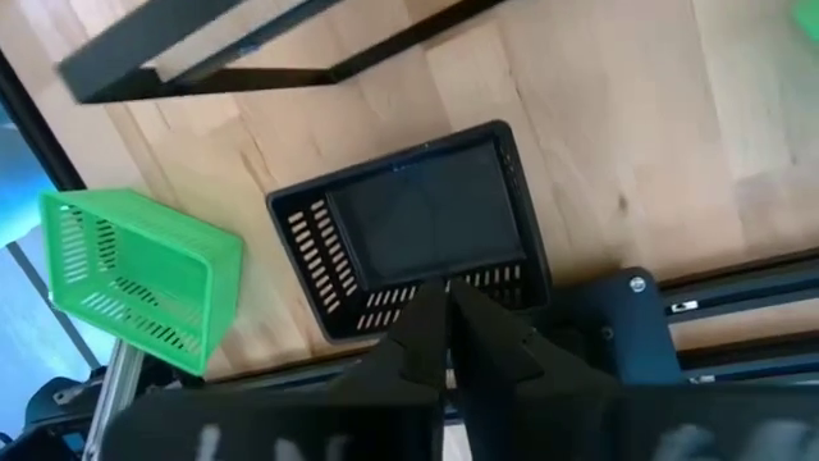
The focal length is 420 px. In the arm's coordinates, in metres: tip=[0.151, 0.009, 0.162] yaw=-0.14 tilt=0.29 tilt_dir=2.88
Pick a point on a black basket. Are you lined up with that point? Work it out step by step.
Black basket: at (410, 231)
Spot straight below the gripper: (504, 175)
Gap right in the image ≈ -0.063 m
Gap up in the image ≈ -0.045 m
Image right, in the arm's axes = (cos(yaw), sin(yaw)) = (cos(-0.14), sin(-0.14)) = (0.990, -0.140)
Image up, in the arm's axes = (-sin(yaw), cos(yaw)) = (0.140, 0.990)
Move = gap right · image right + gap up · image up = -0.063 · (0.990, -0.140) + (-0.045) · (0.140, 0.990) = (-0.069, -0.036) m
New position = tip + move = (0.151, 0.009) + (-0.069, -0.036) = (0.082, -0.027) m
Distance to move = √((-0.069)² + (-0.036)²) = 0.078 m
Lined up (within 0.02 m)? 0.078 ≥ 0.02, so no
